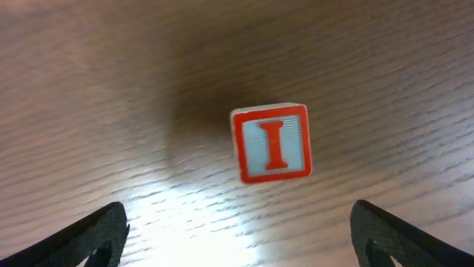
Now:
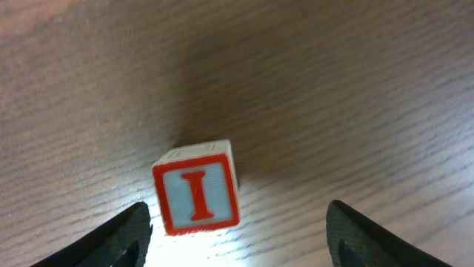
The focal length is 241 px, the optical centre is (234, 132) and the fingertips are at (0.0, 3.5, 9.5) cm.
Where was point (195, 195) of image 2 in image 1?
[271, 144]
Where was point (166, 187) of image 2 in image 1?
[244, 136]
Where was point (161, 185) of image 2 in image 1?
[239, 133]
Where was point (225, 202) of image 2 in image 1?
[299, 152]
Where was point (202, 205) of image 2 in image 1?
[277, 154]
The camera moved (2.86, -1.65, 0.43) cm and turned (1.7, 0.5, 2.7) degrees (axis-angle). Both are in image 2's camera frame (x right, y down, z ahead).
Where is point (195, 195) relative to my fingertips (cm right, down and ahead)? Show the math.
In image 1: (271, 144)
Lens distortion: small
Without the rotation = (271, 144) rotated by (-1.7, -0.5, -2.7) degrees = (270, 149)
Parallax in x = 270 − 195 = 75 px
Pixels from centre = 270 − 234 = 36 px
Depth = (focal length × move right − pixels from centre × move ahead) / parallax = (241 × 2.86 − 36 × 0.43) / 75 = (689.26 − 15.48) / 75 = 673.78 / 75 = 9.0 cm
Right of the camera = (x − centre x) × depth / focal length = (195 − 234) × 9.0 / 241 = -1.5 cm
Down from the camera = (y − centre y) × depth / focal length = (195 − 132) × 9.0 / 241 = 2.4 cm
From the fingertips = (right, down, depth) − fingertips = (-1.5, 2.4, 9.0) − (0.0, 3.5, 9.5) = (-1.5, -1.1, -0.5) cm
Between the fingers? maybe
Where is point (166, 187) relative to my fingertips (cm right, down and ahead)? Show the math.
In image 1: (244, 136)
Lens distortion: small
Without the rotation = (244, 136) rotated by (-1.7, -0.5, -2.7) degrees = (242, 143)
Parallax in x = 242 − 166 = 76 px
Pixels from centre = 242 − 234 = 8 px
Depth = (focal length × move right − pixels from centre × move ahead) / parallax = (241 × 2.86 − 8 × 0.43) / 76 = (689.26 − 3.44) / 76 = 685.82 / 76 = 9.0 cm
Right of the camera = (x − centre x) × depth / focal length = (166 − 234) × 9.0 / 241 = -2.5 cm
Down from the camera = (y − centre y) × depth / focal length = (187 − 132) × 9.0 / 241 = 2.1 cm
From the fingertips = (right, down, depth) − fingertips = (-2.5, 2.1, 9.0) − (0.0, 3.5, 9.5) = (-2.5, -1.4, -0.5) cm
Between the fingers? maybe
